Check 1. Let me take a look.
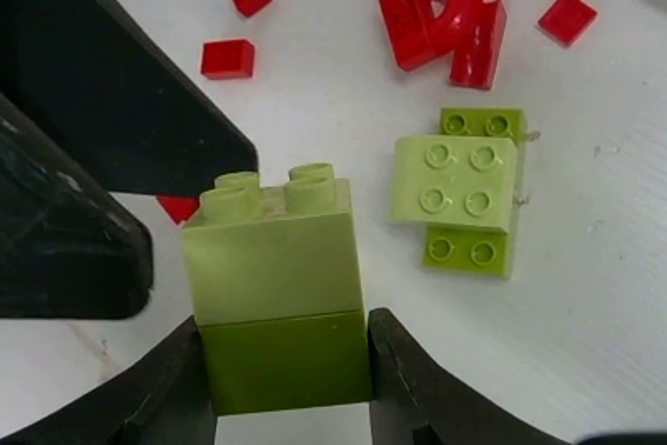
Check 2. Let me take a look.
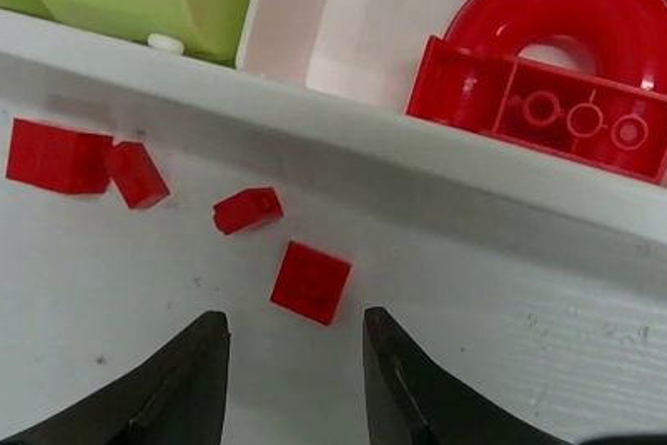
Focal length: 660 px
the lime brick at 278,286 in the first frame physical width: 3.1 centimeters
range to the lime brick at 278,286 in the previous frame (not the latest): 12.1 centimeters
